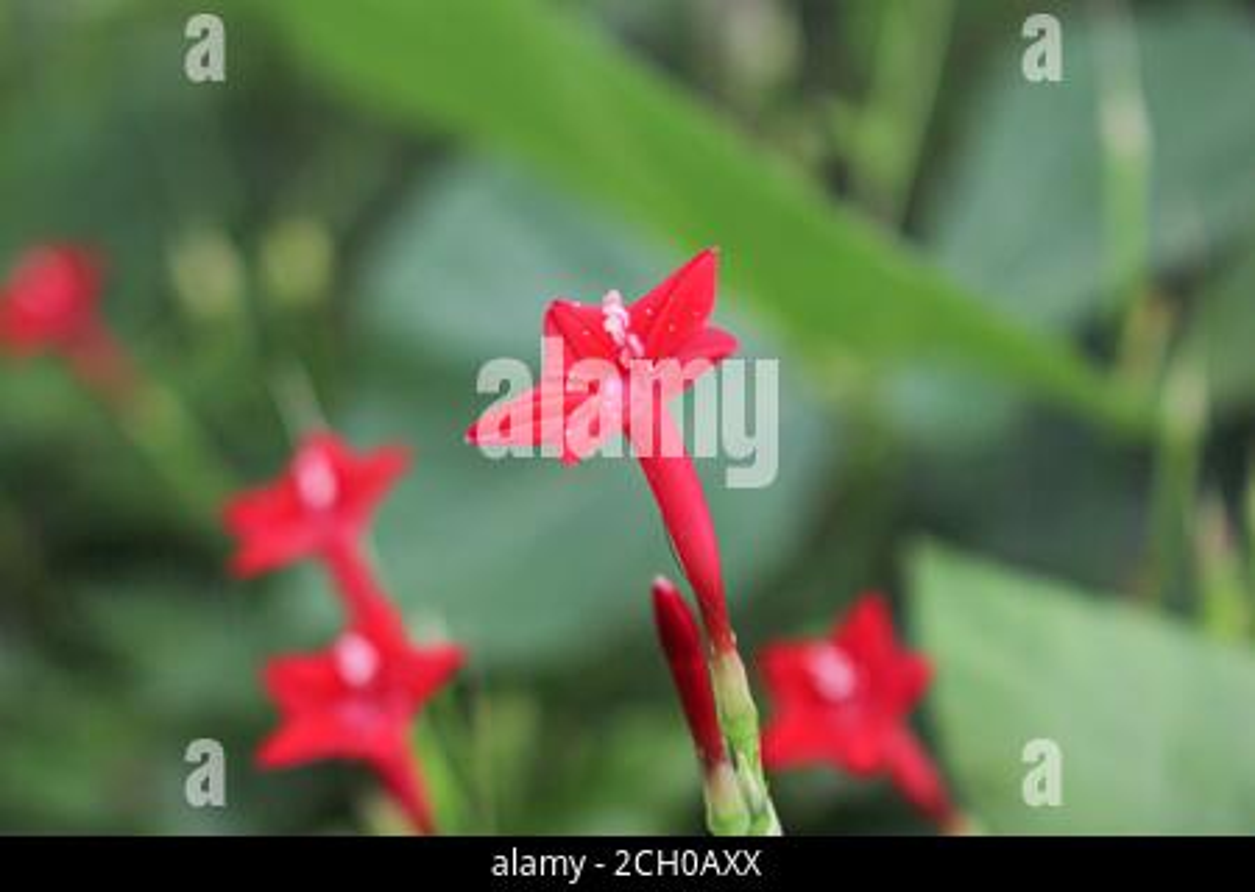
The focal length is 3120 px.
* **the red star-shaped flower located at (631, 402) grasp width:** 2.7 centimeters.
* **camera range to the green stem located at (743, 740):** 30.4 centimeters.
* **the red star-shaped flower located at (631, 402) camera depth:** 30.3 centimeters.
